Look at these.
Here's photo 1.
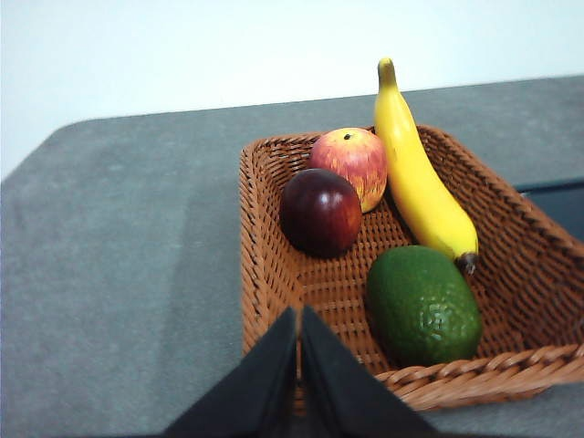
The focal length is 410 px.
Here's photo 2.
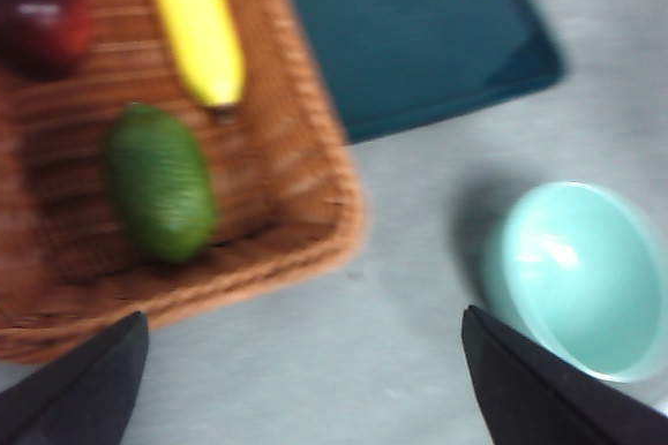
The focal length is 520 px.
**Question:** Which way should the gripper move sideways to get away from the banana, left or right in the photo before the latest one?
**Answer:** left

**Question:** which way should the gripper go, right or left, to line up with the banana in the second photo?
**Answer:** left

